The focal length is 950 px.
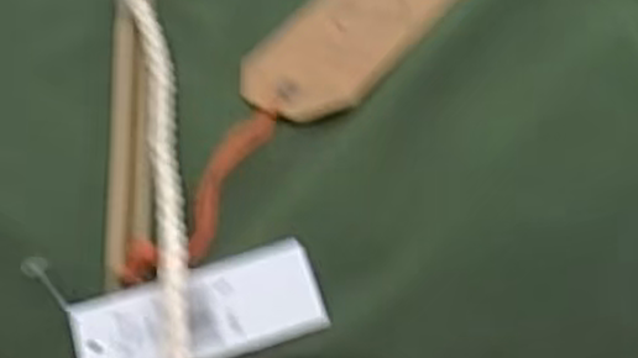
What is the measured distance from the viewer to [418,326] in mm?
322

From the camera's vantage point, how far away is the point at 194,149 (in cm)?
37.8

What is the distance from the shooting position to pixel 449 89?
371 millimetres

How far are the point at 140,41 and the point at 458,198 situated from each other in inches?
6.20

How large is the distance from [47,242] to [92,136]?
0.05 meters

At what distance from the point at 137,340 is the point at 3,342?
51 mm

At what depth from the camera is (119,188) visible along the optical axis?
369mm

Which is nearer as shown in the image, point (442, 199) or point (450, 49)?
point (442, 199)

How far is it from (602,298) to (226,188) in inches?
5.63

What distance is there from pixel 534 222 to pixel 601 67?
7.1cm

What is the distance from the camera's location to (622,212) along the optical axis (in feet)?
1.09

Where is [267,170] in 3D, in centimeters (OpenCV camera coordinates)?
(-2.0, -0.3, 36.4)

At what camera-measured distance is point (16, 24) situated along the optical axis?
1.380ft

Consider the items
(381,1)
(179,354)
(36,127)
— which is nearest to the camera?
(179,354)

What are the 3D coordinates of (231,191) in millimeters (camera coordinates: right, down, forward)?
(-33, 5, 358)

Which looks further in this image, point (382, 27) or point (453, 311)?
point (382, 27)

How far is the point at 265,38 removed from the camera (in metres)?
0.42

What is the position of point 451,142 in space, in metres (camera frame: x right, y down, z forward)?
(0.050, -0.014, 0.354)

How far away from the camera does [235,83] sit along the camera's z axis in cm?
40.6

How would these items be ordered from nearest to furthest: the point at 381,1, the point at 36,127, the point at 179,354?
the point at 179,354, the point at 36,127, the point at 381,1

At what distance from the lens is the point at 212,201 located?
14.02 inches

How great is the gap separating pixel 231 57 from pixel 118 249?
0.11 meters

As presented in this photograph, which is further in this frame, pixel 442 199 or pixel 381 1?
pixel 381 1
